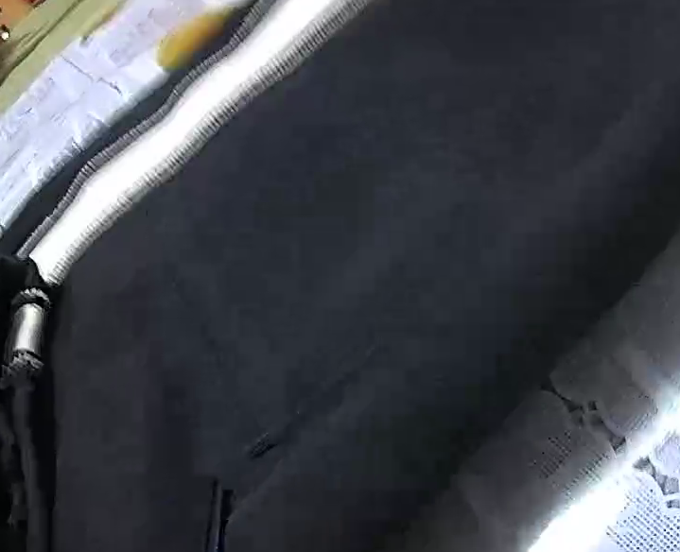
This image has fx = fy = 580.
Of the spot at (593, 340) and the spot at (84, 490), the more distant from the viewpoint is the spot at (84, 490).
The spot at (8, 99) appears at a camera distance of 610mm.
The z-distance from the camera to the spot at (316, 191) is 163mm.
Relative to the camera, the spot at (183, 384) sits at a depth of 150mm.
